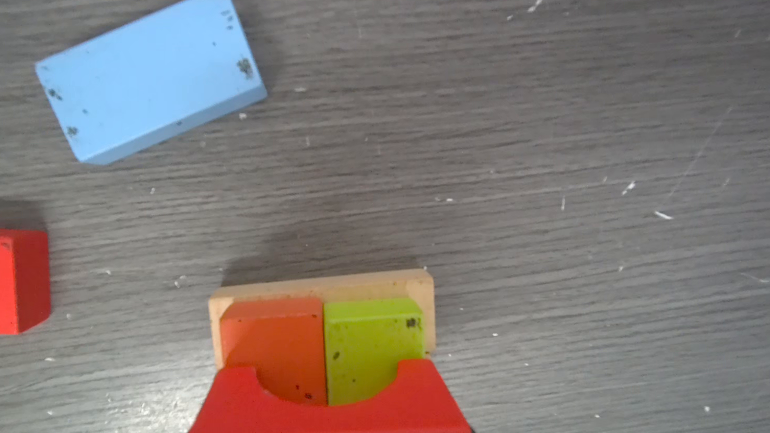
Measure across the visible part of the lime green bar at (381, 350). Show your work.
Real size: about 2.7 cm
Endpoints: (325, 354), (424, 348)
Size in the image = sqrt((424 - 325)^2 + (354 - 348)^2) = 99 px
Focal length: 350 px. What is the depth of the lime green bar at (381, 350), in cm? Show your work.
Distance = focal length * real size / size in the image = 350 * 2.7 / 99 = 9.5 cm
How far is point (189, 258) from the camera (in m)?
0.13
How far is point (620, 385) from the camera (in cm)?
13.9
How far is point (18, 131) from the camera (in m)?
0.12
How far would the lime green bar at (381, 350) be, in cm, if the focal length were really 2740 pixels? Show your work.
Distance = focal length * real size / size in the image = 2740 * 2.7 / 99 = 74.7 cm
